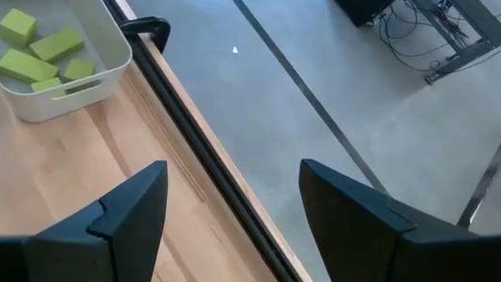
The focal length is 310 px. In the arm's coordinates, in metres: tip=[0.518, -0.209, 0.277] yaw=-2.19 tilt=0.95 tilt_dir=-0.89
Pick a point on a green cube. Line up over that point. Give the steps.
Green cube: pixel (19, 65)
Going straight down, the gripper lands at: (127, 259)
Gap right in the picture ≈ -0.158 m
Gap up in the picture ≈ 0.198 m
Picture right, in the arm's axes = (cos(yaw), sin(yaw)) = (cos(-2.19), sin(-2.19)) = (-0.580, -0.814)
Picture up, in the arm's axes = (-sin(yaw), cos(yaw)) = (0.814, -0.580)
Move = gap right × picture right + gap up × picture up = -0.158 × (-0.580, -0.814) + 0.198 × (0.814, -0.580) = (0.253, 0.014) m
Goal = tip + move = (0.518, -0.209) + (0.253, 0.014) = (0.771, -0.195) m
Length of the move = √(0.253² + 0.014²) = 0.253 m
Lined up to begin with (within 0.02 m)? 0.253 ≥ 0.02, so no
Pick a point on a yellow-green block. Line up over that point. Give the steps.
Yellow-green block: pixel (64, 42)
Going straight down, the gripper lands at: (127, 259)
Gap right in the picture ≈ -0.121 m
Gap up in the picture ≈ 0.251 m
Picture right, in the arm's axes = (cos(yaw), sin(yaw)) = (cos(-2.19), sin(-2.19)) = (-0.580, -0.814)
Picture up, in the arm's axes = (-sin(yaw), cos(yaw)) = (0.814, -0.580)
Move = gap right × picture right + gap up × picture up = -0.121 × (-0.580, -0.814) + 0.251 × (0.814, -0.580) = (0.274, -0.047) m
Goal = tip + move = (0.518, -0.209) + (0.274, -0.047) = (0.792, -0.256) m
Length of the move = √(0.274² + (-0.047)²) = 0.278 m
Lined up to begin with (within 0.02 m)? 0.278 ≥ 0.02, so no
